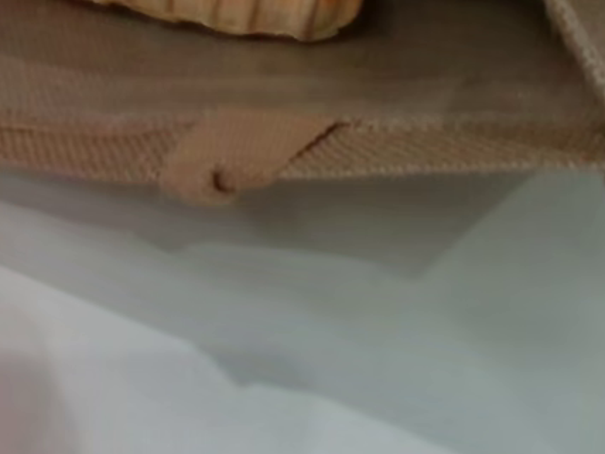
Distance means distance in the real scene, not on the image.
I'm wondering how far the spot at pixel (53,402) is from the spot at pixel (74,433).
It comes to 0.4 inches.

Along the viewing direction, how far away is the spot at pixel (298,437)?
Roughly 8.8 inches from the viewpoint.

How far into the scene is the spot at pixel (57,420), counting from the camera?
I'd say 8.8 inches.

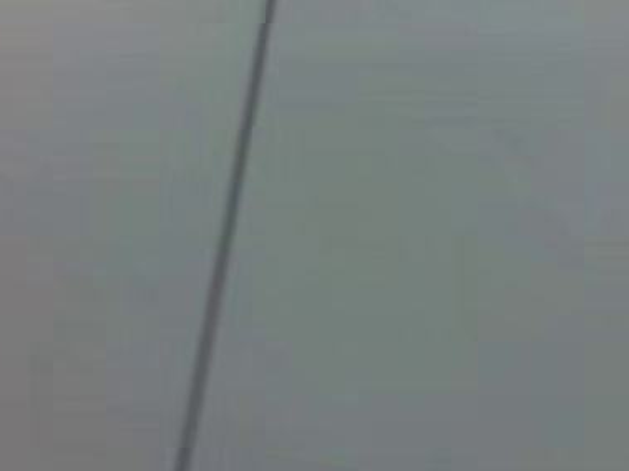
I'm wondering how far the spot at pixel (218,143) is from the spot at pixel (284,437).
It comes to 4.8 inches.

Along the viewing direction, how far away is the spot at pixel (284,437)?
Roughly 14.4 inches from the viewpoint.

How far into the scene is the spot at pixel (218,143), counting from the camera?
I'd say 16.0 inches.

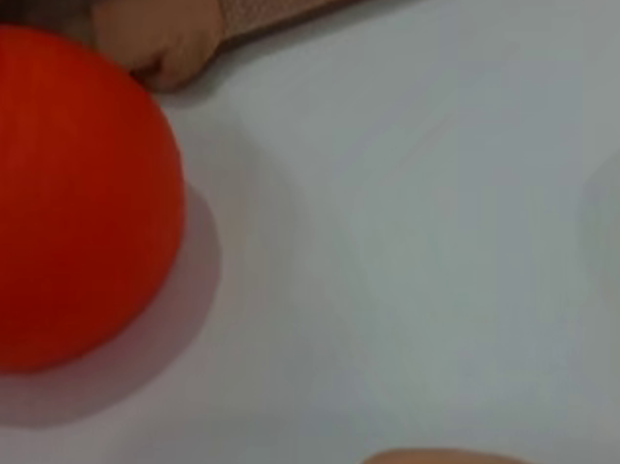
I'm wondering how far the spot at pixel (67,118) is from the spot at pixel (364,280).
It comes to 3.2 inches.

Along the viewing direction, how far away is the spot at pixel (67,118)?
Roughly 10.0 inches from the viewpoint.

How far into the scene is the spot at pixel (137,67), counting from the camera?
I'd say 12.6 inches.

